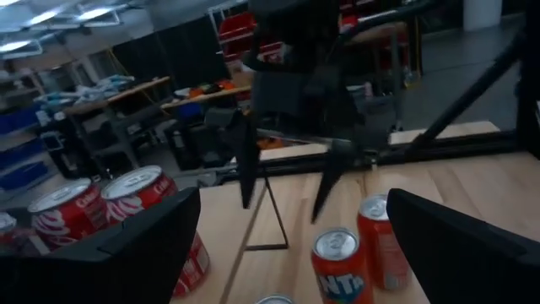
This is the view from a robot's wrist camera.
> Left/right offset of the red Coca-Cola can @ [66, 211] with respect to the end effector? (Unit: inches)
Left by 7.8 inches
> In the gripper's own frame, what's the up/down move from the current aim to the red Coca-Cola can @ [66, 211]? (Unit: inches)
Down by 3.1 inches
> By how much, and which way, is the red cola can @ [137, 190] off to the side of the gripper? (Unit: inches)
Left by 5.0 inches
> Work out how far the red cola can @ [137, 190] is from the camera's viewpoint. (Unit: inches)
~9.2 inches
